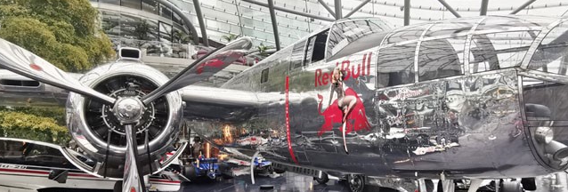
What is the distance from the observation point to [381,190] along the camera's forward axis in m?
10.7

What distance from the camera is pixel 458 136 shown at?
12.1 feet

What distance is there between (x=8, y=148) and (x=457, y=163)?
9.77m

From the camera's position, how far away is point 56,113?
15424mm

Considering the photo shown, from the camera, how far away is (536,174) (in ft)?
11.6

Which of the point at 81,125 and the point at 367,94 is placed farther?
the point at 81,125

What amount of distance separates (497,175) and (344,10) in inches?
1477

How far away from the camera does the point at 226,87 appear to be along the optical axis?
10389mm

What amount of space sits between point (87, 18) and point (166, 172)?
9.65 m

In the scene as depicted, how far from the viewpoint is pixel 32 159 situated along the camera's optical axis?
30.4 feet

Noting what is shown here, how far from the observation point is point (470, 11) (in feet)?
122

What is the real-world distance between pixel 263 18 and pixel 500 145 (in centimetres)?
4047

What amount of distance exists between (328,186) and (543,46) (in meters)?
9.53

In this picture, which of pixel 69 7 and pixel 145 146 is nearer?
pixel 145 146

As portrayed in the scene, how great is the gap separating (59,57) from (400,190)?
47.5 ft

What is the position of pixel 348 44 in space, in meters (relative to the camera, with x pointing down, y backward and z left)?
(-0.73, -5.46, -0.91)

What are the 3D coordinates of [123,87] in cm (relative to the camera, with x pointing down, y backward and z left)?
(-13, -608, 243)

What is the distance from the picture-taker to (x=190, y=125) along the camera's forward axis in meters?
10.9

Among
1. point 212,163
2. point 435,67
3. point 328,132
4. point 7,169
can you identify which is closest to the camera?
point 435,67

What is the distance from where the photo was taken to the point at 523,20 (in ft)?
12.4

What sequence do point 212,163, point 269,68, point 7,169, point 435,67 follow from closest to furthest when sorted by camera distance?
point 435,67 → point 269,68 → point 7,169 → point 212,163

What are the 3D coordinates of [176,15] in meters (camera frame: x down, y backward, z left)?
(-7.59, -37.63, 10.07)
